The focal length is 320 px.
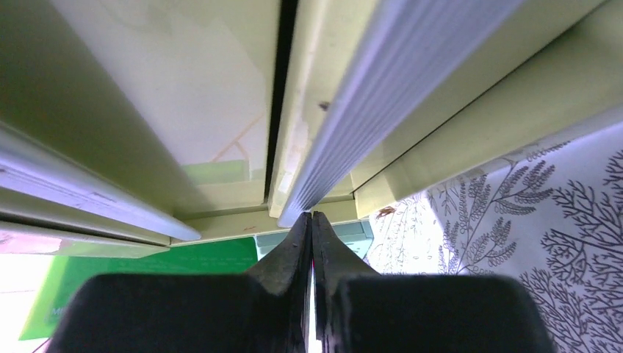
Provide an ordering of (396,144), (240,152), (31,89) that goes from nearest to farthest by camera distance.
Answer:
(31,89)
(240,152)
(396,144)

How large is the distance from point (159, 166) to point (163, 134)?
2.4 cm

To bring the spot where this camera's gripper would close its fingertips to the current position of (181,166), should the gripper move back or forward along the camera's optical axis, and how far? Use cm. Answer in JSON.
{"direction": "back", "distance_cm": 3.7}

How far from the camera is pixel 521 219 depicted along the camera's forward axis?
0.358 ft

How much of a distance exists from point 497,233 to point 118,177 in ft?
0.461

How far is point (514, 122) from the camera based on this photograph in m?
0.086

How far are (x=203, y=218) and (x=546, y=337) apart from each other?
192mm

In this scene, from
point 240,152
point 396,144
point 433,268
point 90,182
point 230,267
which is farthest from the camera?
point 230,267

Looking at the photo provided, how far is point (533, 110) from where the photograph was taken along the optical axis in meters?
0.081

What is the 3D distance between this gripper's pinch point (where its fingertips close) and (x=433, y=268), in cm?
7.3

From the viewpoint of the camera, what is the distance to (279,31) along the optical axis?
5.8 cm

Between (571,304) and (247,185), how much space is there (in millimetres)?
125

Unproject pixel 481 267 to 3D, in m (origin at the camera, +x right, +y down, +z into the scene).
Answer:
(0.070, 0.036, 0.131)

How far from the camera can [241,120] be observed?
3.46 inches

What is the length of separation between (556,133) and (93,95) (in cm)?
10.9

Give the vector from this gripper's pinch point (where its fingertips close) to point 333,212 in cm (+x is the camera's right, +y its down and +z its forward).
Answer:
(1.3, 0.3, 5.6)

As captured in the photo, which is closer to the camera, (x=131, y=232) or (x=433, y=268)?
(x=131, y=232)

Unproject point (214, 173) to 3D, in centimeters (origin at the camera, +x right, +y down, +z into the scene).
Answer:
(-4.0, -0.2, 12.6)

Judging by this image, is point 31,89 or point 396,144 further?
point 396,144

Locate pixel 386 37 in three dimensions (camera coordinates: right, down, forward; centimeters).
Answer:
(0.9, -1.8, 4.0)

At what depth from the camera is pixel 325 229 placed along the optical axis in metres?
0.117

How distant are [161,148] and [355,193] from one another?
0.429 feet

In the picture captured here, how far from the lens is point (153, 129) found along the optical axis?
0.279ft

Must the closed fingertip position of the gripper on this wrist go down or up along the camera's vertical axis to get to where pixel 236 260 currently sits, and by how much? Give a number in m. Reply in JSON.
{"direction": "down", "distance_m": 0.086}

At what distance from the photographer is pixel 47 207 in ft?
0.305

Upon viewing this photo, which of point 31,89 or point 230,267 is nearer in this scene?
point 31,89

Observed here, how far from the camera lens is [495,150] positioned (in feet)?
0.308
